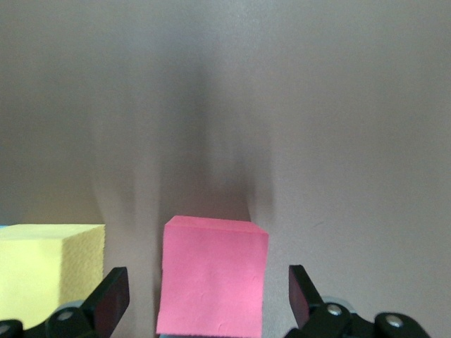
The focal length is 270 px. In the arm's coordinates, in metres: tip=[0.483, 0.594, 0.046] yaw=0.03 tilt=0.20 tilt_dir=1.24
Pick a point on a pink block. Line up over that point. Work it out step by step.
Pink block: pixel (211, 274)
Spot straight below the gripper: (209, 269)
Gap right in the image ≈ 0.001 m
Gap up in the image ≈ 0.001 m
Image right, in the arm's axes = (cos(yaw), sin(yaw)) = (cos(0.03), sin(0.03)) = (1.000, 0.030)
Image up, in the arm's axes = (-sin(yaw), cos(yaw)) = (-0.030, 1.000)
Move = gap right * image right + gap up * image up = 0.001 * (1.000, 0.030) + 0.001 * (-0.030, 1.000) = (0.001, 0.001) m
Goal = tip + move = (0.483, 0.594) + (0.001, 0.001) = (0.484, 0.595) m
Distance to move = sqrt(0.001^2 + 0.001^2) = 0.001 m
Lined up to begin with (within 0.02 m)? 0.001 < 0.02, so yes
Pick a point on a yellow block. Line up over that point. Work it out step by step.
Yellow block: pixel (50, 272)
Spot straight below the gripper: (209, 269)
Gap right in the image ≈ -0.086 m
Gap up in the image ≈ 0.006 m
Image right, in the arm's axes = (cos(yaw), sin(yaw)) = (cos(0.03), sin(0.03)) = (1.000, 0.030)
Image up, in the arm's axes = (-sin(yaw), cos(yaw)) = (-0.030, 1.000)
Move = gap right * image right + gap up * image up = -0.086 * (1.000, 0.030) + 0.006 * (-0.030, 1.000) = (-0.086, 0.003) m
Goal = tip + move = (0.483, 0.594) + (-0.086, 0.003) = (0.397, 0.597) m
Distance to move = sqrt((-0.086)^2 + 0.003^2) = 0.086 m
Lined up to begin with (within 0.02 m)? 0.086 >= 0.02, so no
